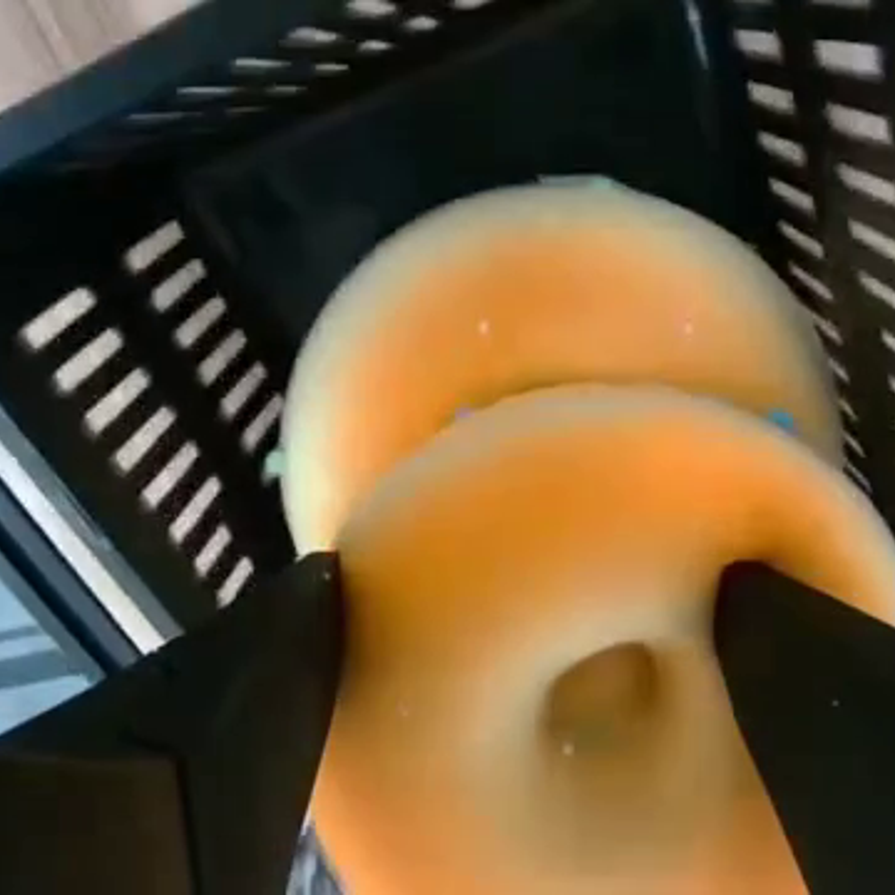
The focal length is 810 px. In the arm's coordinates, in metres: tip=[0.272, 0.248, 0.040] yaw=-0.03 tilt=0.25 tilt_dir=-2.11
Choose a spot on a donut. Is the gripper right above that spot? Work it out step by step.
Donut: pixel (535, 771)
Where the gripper would land: (533, 590)
Offset right in the picture ≈ 0.002 m
Offset up in the picture ≈ -0.015 m
Picture right, in the arm's axes = (cos(yaw), sin(yaw)) = (cos(-0.03), sin(-0.03)) = (1.000, -0.030)
Picture up, in the arm's axes = (-sin(yaw), cos(yaw)) = (0.030, 1.000)
Move = offset right × picture right + offset up × picture up = 0.002 × (1.000, -0.030) + (-0.015) × (0.030, 1.000) = (0.002, -0.015) m
Target = tip + move = (0.272, 0.248) + (0.002, -0.015) = (0.274, 0.233) m
Distance to move = √(0.002² + (-0.015)²) = 0.015 m
Lined up (within 0.02 m)? 0.015 < 0.02, so yes
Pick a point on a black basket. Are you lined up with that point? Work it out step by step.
Black basket: pixel (110, 252)
Where the gripper would land: (533, 590)
Offset right in the picture ≈ -0.064 m
Offset up in the picture ≈ 0.035 m
Picture right, in the arm's axes = (cos(yaw), sin(yaw)) = (cos(-0.03), sin(-0.03)) = (1.000, -0.030)
Picture up, in the arm's axes = (-sin(yaw), cos(yaw)) = (0.030, 1.000)
Move = offset right × picture right + offset up × picture up = -0.064 × (1.000, -0.030) + 0.035 × (0.030, 1.000) = (-0.063, 0.037) m
Target = tip + move = (0.272, 0.248) + (-0.063, 0.037) = (0.209, 0.285) m
Distance to move = √((-0.063)² + 0.037²) = 0.073 m
Lined up (within 0.02 m)? 0.073 ≥ 0.02, so no
